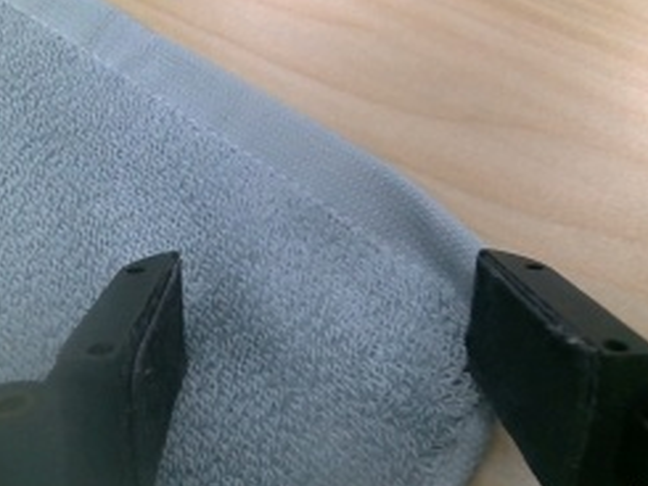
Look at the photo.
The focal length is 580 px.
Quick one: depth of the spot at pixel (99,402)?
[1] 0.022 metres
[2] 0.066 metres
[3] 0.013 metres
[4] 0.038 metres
[2]
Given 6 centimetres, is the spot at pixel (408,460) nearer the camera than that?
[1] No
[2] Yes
[1]
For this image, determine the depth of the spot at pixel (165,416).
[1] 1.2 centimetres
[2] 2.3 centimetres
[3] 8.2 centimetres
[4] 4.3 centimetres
[3]
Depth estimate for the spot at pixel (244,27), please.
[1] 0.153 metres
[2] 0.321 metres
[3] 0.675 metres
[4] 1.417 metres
[1]
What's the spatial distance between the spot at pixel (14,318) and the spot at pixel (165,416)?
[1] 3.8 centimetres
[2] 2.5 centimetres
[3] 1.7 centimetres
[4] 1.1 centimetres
[1]
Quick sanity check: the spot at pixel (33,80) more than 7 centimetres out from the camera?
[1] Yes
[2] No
[1]
